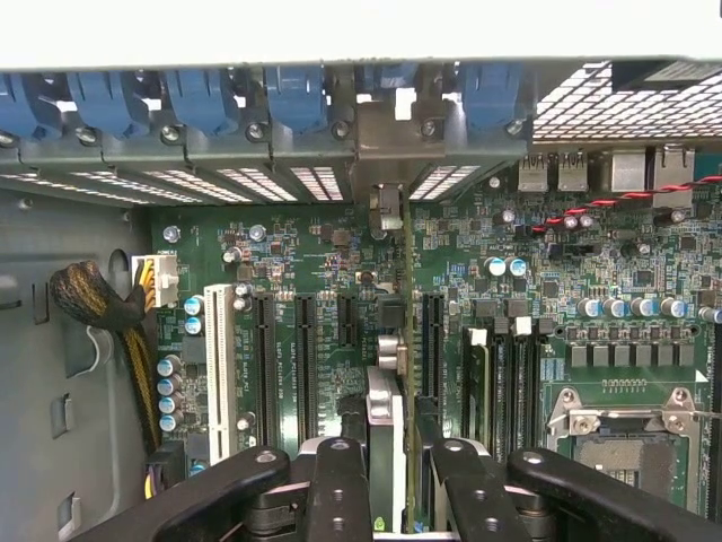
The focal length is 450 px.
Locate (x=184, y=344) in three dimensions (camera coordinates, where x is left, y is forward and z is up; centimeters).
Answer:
(8.4, 21.2, -3.3)

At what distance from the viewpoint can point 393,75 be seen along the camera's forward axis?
9.7cm

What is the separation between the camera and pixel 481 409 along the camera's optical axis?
8.35 inches

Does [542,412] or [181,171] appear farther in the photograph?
[542,412]

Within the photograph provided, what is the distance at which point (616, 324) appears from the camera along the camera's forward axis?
0.214 m

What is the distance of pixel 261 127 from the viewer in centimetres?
10.4

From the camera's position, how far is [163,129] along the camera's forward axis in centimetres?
10.3

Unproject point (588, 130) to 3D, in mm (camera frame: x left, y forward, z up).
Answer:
(-85, 163, 54)

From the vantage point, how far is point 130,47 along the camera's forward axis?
0.206 feet

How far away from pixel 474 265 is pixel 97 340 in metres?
0.165

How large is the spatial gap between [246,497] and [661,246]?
0.712ft

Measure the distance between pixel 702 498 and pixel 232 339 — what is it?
0.245 meters

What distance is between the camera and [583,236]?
0.211 meters

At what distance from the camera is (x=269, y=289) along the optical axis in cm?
21.5

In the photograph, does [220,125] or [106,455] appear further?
[106,455]

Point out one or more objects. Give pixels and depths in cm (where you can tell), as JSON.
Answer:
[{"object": "motherboard", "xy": [588, 260], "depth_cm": 21.3}, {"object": "gpu", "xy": [385, 425]}]

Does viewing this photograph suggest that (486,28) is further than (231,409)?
No
